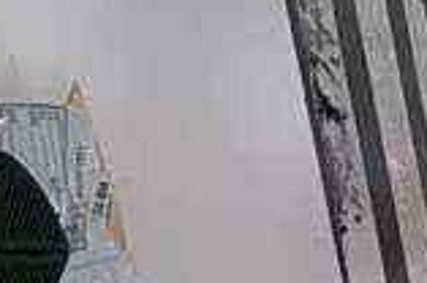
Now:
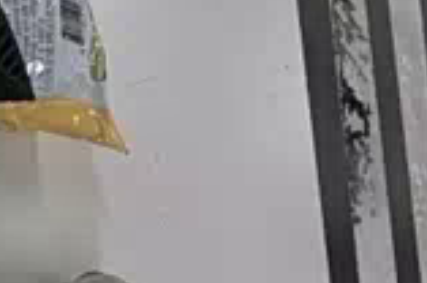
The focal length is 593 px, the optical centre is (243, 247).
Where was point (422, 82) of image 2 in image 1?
[393, 75]
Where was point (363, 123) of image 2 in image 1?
[340, 130]
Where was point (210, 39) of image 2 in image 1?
[250, 245]
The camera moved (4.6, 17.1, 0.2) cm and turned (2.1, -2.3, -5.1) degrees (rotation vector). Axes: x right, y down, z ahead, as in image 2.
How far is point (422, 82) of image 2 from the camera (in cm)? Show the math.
In image 1: (393, 75)
Lens distortion: small
With the camera's turn undone = (393, 75) rotated by (-2.1, 2.3, 5.1) degrees = (431, 112)
Shift in y = 112 − 82 = 30 px
Pixels from centre = 112 − 247 = -135 px
Depth = (focal length × move down − pixels from centre × move ahead) / shift = (593 × 17.1 − (-135) × 0.2) / 30 = (10140.3 − (-27)) / 30 = 10167.3 / 30 = 338.9 cm
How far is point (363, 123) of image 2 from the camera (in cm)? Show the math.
In image 1: (340, 130)
Lens distortion: small
With the camera's turn undone = (340, 130) rotated by (-2.1, 2.3, 5.1) degrees = (373, 162)
Shift in y = 162 − 123 = 39 px
Pixels from centre = 162 − 247 = -85 px
Depth = (focal length × move down − pixels from centre × move ahead) / shift = (593 × 17.1 − (-85) × 0.2) / 39 = (10140.3 − (-17)) / 39 = 10157.3 / 39 = 260.4 cm
